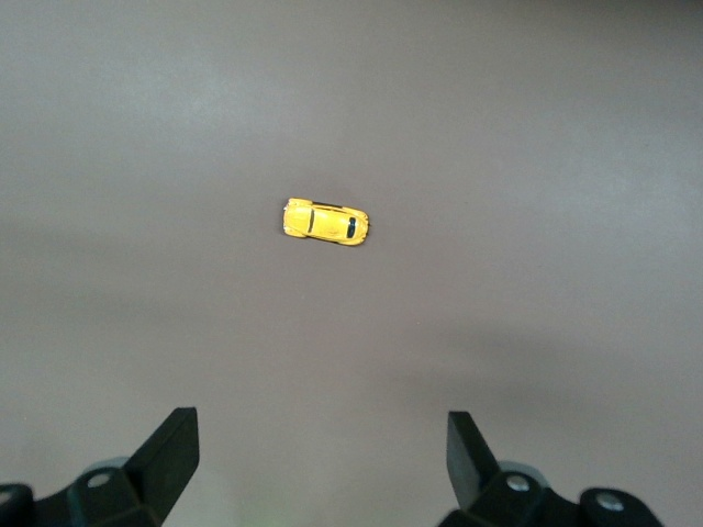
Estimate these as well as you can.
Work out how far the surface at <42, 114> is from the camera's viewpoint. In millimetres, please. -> It's about 542 mm away.
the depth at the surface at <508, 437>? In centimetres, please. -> Around 59.5 cm.
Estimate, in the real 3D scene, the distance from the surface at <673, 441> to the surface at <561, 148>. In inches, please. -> About 17.3 in, straight-line.
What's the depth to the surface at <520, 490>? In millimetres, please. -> It's 101 mm away.
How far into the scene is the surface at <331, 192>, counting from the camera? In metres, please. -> About 0.551 m from the camera.
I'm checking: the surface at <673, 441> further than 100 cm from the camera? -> no
